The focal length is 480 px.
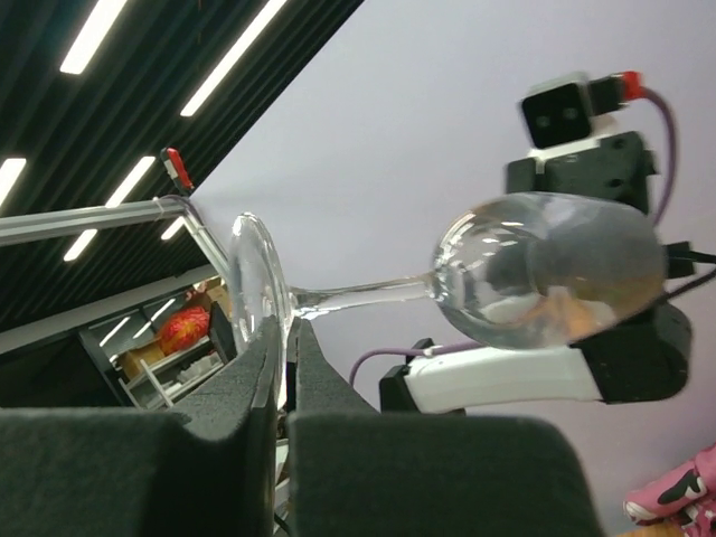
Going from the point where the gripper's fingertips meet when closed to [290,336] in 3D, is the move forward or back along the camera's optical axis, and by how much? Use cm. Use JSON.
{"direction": "back", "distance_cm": 2.1}

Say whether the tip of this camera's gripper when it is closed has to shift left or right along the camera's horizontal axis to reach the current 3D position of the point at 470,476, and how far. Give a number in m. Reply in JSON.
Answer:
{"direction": "right", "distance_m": 0.029}

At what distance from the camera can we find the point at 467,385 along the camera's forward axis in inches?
18.81

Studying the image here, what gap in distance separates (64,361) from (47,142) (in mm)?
2817

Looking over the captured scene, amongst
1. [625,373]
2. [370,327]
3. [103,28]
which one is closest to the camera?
[625,373]

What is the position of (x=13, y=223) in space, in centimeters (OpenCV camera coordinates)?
(-50.6, -6.7, 65.5)

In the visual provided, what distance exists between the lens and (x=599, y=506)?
2.792ft

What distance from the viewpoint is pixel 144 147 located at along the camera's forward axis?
2.836m

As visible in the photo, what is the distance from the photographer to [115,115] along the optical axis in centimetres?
240.3

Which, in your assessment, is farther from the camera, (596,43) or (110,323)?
(110,323)

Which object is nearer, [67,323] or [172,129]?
[172,129]

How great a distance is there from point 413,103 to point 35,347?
14.117ft

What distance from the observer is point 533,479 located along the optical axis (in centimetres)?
3.2

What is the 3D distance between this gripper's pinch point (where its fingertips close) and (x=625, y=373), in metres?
0.324

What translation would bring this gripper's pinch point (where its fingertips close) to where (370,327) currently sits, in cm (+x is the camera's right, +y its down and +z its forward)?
(4.4, 9.4, 78.2)

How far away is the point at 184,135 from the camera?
302.3 centimetres

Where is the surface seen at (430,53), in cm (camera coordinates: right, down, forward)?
(11.4, -34.6, 78.3)

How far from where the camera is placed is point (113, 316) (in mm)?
4401

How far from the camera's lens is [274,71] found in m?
3.086

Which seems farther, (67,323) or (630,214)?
(67,323)

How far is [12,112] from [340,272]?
1898mm

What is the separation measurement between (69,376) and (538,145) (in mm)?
4936

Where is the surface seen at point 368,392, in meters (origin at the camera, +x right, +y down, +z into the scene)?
(0.019, 0.244, 0.959)

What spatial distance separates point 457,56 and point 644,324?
1.826ft

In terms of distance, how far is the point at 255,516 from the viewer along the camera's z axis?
64 millimetres

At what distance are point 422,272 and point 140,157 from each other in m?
2.589

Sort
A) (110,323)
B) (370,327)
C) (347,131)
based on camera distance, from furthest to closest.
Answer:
(110,323) > (370,327) > (347,131)
